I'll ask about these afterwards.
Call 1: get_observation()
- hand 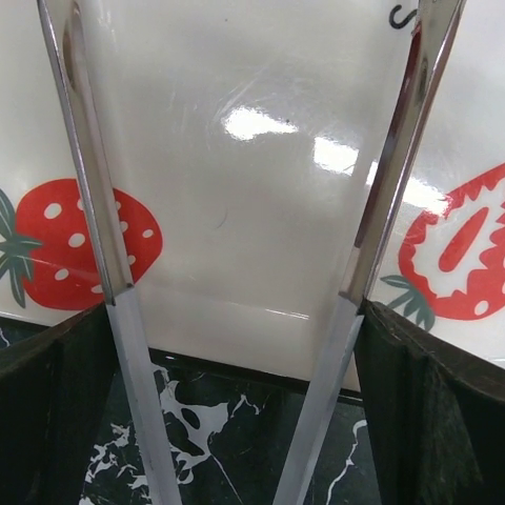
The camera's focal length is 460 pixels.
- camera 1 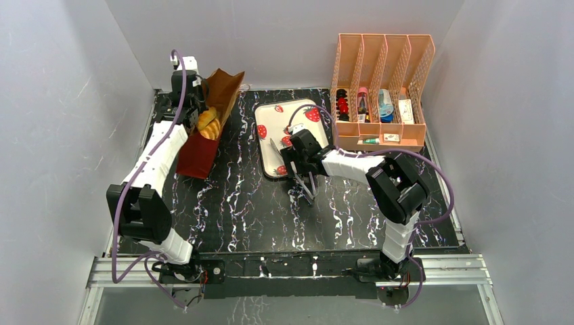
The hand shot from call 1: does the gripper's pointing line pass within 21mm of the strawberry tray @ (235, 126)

No

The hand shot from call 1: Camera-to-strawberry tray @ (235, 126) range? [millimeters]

About 151mm

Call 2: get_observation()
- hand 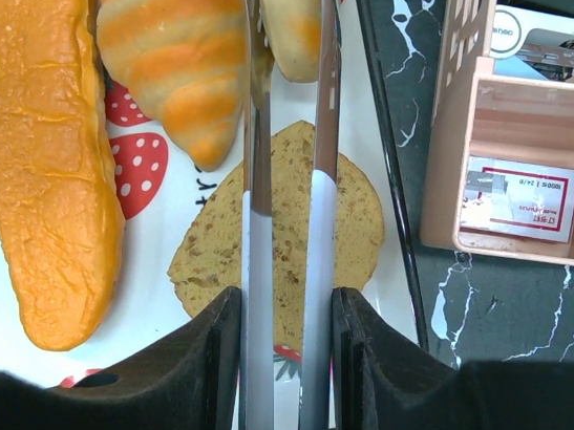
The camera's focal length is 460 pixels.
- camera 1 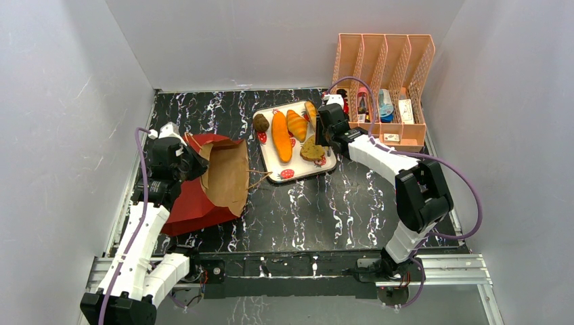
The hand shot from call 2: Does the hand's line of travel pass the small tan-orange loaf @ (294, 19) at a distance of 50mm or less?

Yes

